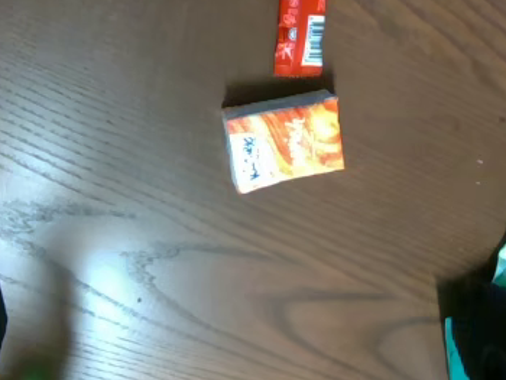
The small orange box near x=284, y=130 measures 7.1 cm across.
